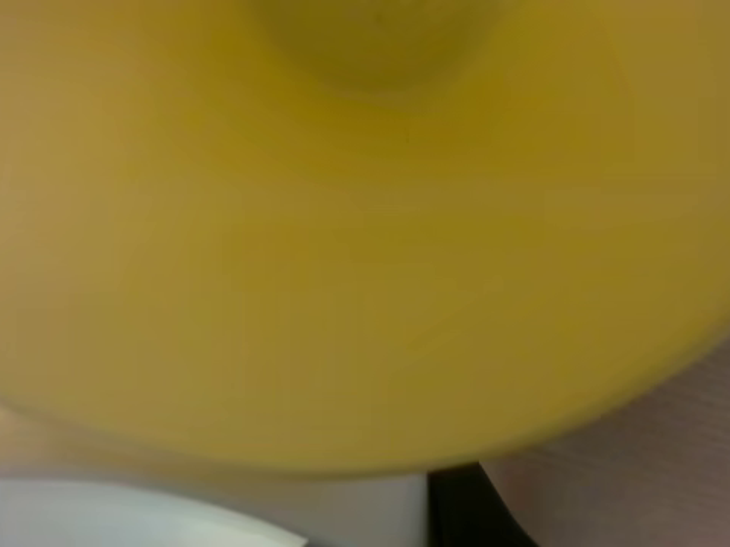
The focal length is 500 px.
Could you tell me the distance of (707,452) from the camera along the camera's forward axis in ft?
0.50

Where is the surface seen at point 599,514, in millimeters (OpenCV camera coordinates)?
(87, 89, 174)

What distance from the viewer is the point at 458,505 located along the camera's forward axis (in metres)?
0.06

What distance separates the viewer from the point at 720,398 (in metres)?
0.14

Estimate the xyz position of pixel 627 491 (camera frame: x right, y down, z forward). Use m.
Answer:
(0.093, 0.077, 0.166)

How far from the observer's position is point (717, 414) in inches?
5.62

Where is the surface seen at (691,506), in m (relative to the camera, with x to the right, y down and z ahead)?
(0.118, 0.084, 0.166)

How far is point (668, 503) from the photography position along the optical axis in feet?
0.55

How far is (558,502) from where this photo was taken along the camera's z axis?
0.567 ft

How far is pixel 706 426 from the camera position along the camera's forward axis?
0.15 meters

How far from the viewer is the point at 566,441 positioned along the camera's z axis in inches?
6.14

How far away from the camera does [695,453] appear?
6.02 inches
